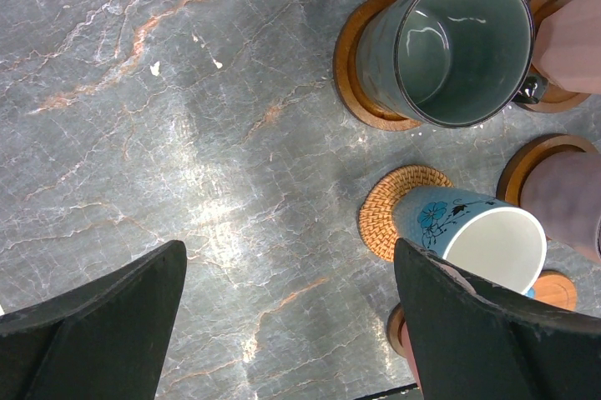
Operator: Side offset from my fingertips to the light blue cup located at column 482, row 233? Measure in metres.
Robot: right 0.145 metres
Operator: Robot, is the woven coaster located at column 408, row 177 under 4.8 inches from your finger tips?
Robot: no
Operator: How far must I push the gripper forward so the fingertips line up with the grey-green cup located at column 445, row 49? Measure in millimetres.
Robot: roughly 197 millimetres
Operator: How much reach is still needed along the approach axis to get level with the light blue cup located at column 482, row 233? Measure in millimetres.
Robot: roughly 71 millimetres
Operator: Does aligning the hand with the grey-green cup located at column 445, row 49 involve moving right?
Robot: yes
